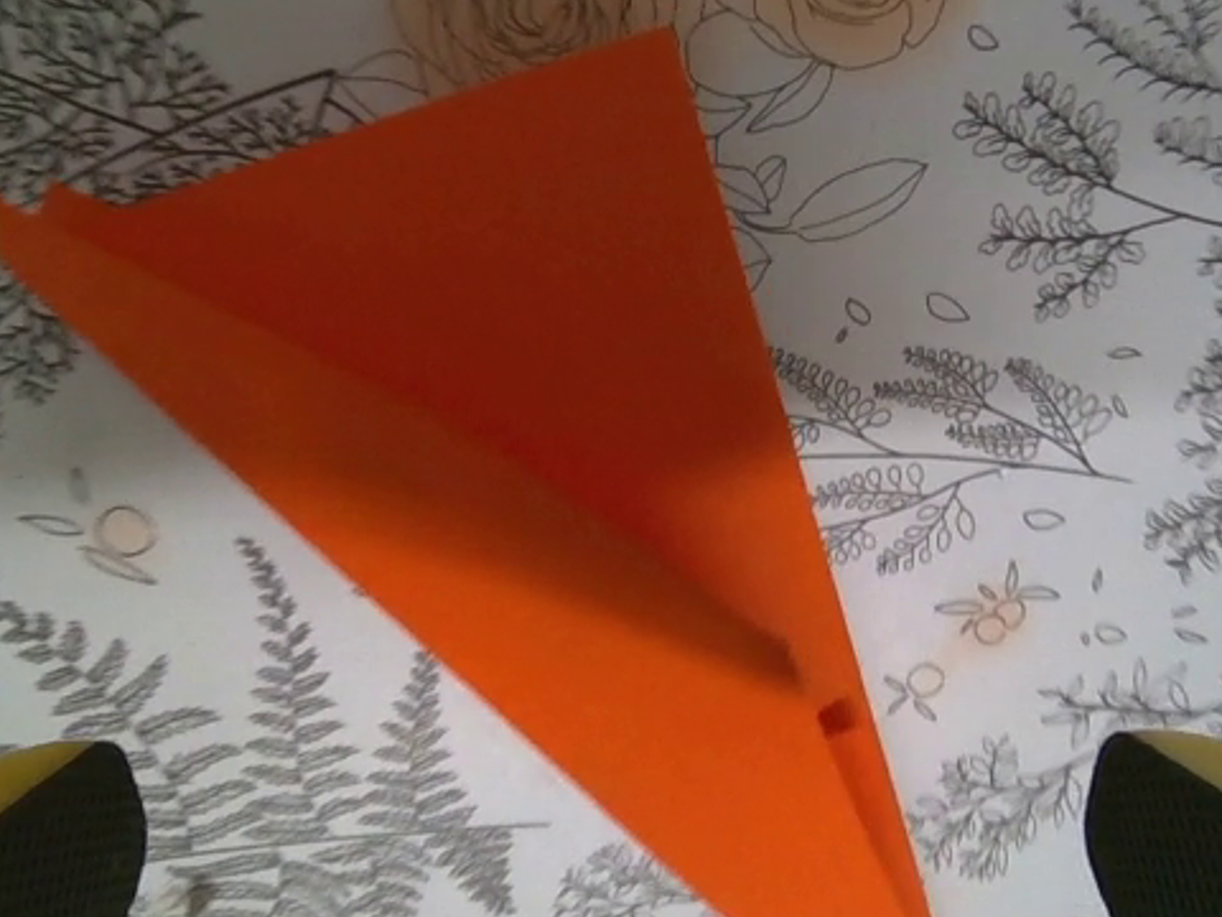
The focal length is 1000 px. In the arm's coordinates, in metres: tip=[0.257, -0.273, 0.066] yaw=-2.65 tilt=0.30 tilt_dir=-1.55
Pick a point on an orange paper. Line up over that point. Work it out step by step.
Orange paper: at (456, 327)
Going straight down, the gripper lands at: (561, 603)
Gap right in the image ≈ -0.013 m
Gap up in the image ≈ 0.039 m
Image right, in the arm's axes = (cos(yaw), sin(yaw)) = (cos(-2.65), sin(-2.65)) = (-0.882, -0.472)
Image up, in the arm's axes = (-sin(yaw), cos(yaw)) = (0.472, -0.882)
Move = gap right × image right + gap up × image up = -0.013 × (-0.882, -0.472) + 0.039 × (0.472, -0.882) = (0.030, -0.028) m
Goal = tip + move = (0.257, -0.273) + (0.030, -0.028) = (0.287, -0.301) m
Length of the move = √(0.030² + (-0.028)²) = 0.041 m
Lined up to begin with (within 0.02 m)? 0.041 ≥ 0.02, so no
